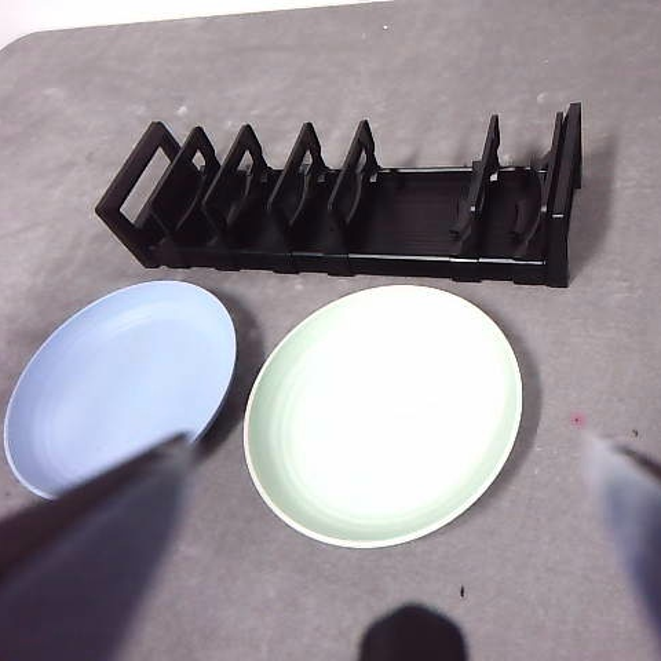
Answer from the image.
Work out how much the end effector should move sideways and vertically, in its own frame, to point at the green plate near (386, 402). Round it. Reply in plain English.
The in-plane displacement from the gripper axis to the green plate near (386, 402) amounts to 1 cm to the left and 15 cm down.
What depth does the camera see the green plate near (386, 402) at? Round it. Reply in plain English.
The estimated depth of the green plate from the camera is 46 cm.
